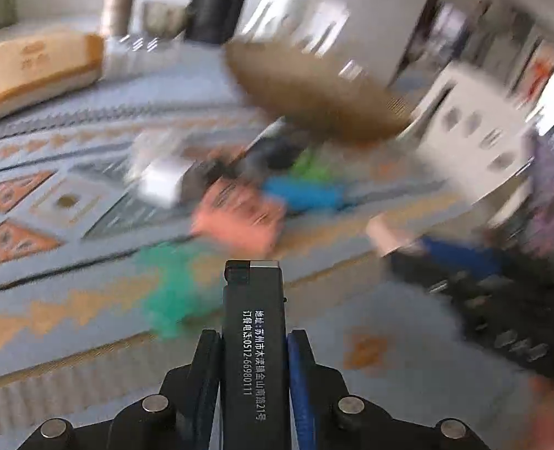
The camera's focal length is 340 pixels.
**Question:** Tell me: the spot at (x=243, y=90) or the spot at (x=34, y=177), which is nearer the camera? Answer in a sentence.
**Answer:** Between the spot at (x=243, y=90) and the spot at (x=34, y=177), the one more in the foreground is the spot at (x=34, y=177).

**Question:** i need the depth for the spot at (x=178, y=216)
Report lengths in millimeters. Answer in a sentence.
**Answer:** The distance between the lens and the spot at (x=178, y=216) is 238 millimeters.

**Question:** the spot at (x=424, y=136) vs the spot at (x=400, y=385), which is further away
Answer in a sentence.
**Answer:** Of the spot at (x=424, y=136) and the spot at (x=400, y=385), the more remote from the camera is the spot at (x=424, y=136).

